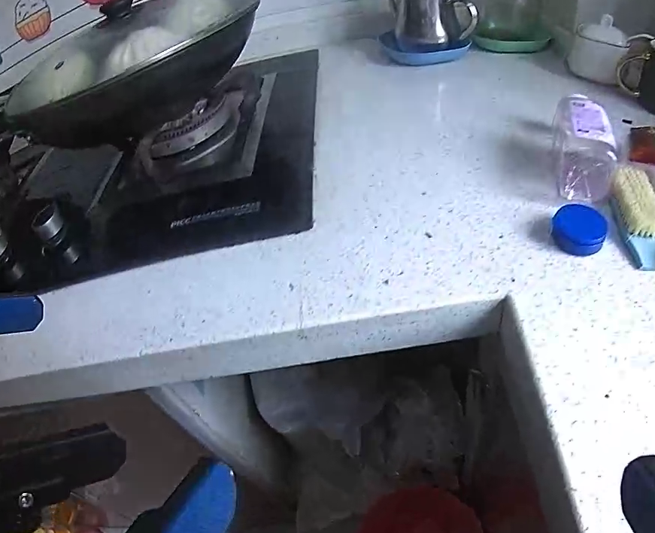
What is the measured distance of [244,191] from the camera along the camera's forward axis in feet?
1.422

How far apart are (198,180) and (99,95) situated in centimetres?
14.5

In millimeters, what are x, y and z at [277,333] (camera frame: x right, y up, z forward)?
(-37, -47, 327)

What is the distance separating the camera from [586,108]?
13.56 inches

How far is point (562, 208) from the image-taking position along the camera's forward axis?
1.073 ft

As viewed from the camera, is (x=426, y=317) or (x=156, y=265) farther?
(x=156, y=265)

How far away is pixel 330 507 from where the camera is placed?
82.2 centimetres

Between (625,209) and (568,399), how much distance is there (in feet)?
0.583

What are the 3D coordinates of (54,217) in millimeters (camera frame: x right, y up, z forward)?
(-306, 62, 444)

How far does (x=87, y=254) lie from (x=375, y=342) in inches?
12.28

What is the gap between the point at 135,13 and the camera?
0.416 meters

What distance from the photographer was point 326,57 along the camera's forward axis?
25.61 inches

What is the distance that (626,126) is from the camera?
1.417 ft

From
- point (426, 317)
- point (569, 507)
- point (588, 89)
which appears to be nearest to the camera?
point (569, 507)

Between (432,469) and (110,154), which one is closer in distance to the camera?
(110,154)

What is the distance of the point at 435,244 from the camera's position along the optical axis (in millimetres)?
350

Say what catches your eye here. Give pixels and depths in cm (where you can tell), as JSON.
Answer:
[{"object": "blue lid", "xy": [579, 229], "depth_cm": 31.0}, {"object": "clear plastic bottle", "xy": [585, 147]}, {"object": "red sachet", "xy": [645, 145], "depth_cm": 35.1}]

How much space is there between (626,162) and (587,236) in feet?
0.385
